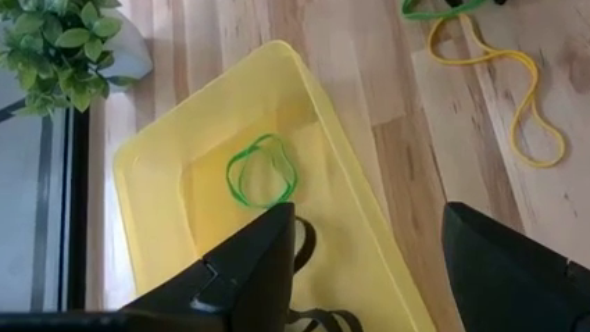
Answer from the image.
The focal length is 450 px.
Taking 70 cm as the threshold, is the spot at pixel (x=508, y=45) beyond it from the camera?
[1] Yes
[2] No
2
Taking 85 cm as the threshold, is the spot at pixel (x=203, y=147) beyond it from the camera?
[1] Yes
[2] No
2
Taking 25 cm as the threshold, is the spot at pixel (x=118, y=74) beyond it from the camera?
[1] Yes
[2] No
1
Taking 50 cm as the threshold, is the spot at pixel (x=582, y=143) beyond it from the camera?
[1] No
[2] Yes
1
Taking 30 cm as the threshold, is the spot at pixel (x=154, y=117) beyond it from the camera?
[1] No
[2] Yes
2
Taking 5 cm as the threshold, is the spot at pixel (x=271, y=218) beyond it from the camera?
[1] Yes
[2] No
1
